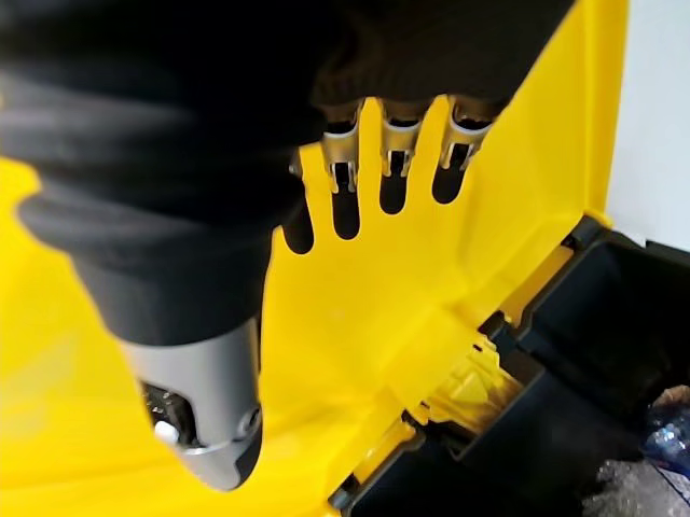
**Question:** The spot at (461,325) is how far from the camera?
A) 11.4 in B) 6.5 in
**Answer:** A

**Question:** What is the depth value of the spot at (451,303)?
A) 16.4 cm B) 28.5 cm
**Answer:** B

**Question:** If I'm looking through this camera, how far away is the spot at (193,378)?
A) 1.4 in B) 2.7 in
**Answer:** B

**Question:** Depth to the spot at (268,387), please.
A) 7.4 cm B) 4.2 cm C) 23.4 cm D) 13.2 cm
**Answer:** C

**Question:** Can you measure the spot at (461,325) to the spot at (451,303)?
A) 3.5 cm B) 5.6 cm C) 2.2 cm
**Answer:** C

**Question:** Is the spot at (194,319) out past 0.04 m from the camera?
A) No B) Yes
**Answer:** B

